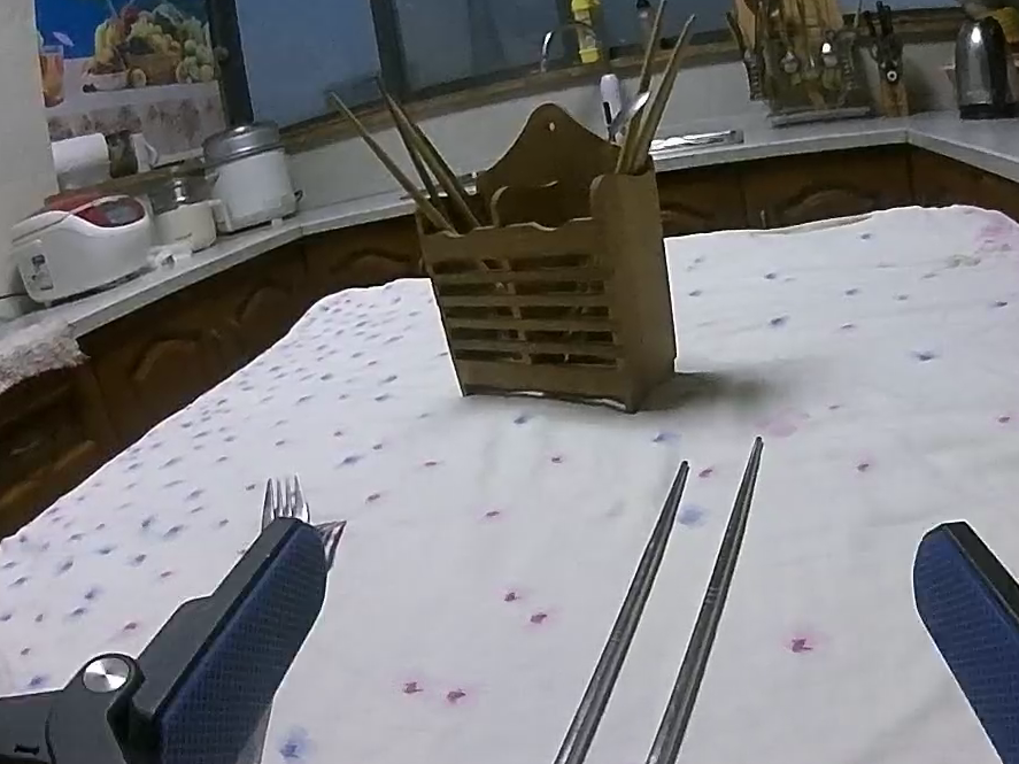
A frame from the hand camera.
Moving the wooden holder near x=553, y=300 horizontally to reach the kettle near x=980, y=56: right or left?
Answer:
right
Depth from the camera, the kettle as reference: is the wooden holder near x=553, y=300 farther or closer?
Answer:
closer
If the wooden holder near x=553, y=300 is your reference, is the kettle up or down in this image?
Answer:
up
